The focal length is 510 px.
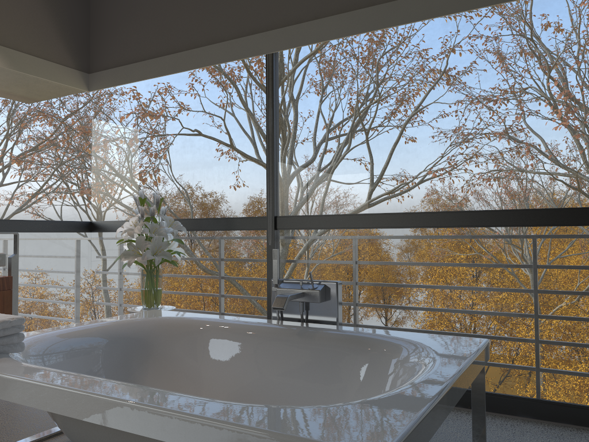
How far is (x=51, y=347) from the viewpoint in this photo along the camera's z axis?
7.61 ft

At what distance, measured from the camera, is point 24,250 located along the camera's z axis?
233 inches

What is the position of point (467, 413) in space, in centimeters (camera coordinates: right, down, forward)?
(92, 105, 271)

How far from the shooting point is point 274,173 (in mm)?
3420

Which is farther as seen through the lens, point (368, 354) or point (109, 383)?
point (368, 354)

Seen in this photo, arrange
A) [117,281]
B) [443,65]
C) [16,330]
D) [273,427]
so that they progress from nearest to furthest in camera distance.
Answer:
[273,427]
[16,330]
[443,65]
[117,281]

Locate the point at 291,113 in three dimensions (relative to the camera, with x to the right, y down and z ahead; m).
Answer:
(-0.03, -1.08, 5.40)

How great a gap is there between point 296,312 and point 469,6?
1918mm

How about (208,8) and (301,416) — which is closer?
(301,416)

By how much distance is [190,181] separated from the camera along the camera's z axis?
5832 millimetres

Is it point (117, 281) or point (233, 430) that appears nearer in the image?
point (233, 430)

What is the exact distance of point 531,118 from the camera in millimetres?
4349

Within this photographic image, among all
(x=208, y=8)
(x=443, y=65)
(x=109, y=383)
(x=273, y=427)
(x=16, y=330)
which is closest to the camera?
(x=273, y=427)

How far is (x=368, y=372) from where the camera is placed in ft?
7.19

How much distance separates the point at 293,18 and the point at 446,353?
2.39 m

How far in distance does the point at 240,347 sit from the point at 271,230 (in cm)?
102

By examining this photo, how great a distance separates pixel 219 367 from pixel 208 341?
0.16 m

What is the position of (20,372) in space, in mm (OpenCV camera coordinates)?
(-915, 522, 1707)

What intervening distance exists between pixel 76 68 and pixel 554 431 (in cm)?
420

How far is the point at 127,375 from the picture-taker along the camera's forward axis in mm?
2592

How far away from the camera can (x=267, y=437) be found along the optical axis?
1173 millimetres

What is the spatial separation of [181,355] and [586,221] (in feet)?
7.13

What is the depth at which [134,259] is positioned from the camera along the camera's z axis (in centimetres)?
320
